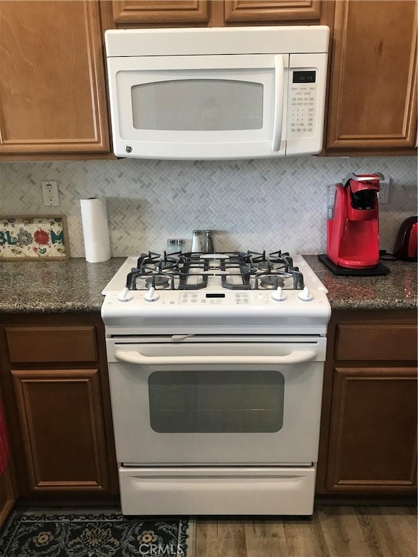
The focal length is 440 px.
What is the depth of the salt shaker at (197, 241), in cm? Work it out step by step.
Edges: (197, 229), (196, 253)
Real span ≈ 10.3 cm
Span in pixels = sqrt((197 - 196)^2 + (253 - 229)^2) = 24 px
Depth = focal length * real span / span in pixels = 440 * 10.3 / 24 = 188.8 cm
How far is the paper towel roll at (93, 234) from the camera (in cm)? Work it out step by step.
Edges: (93, 197), (99, 263)
Real span ≈ 28.5 cm
Span in pixels = sqrt((99 - 93)^2 + (263 - 197)^2) = 66 px
Depth = focal length * real span / span in pixels = 440 * 28.5 / 66 = 190.0 cm
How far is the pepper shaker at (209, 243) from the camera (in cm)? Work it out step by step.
Edges: (209, 229), (210, 253)
Real span ≈ 10.7 cm
Span in pixels = sqrt((210 - 209)^2 + (253 - 229)^2) = 24 px
Depth = focal length * real span / span in pixels = 440 * 10.7 / 24 = 196.2 cm
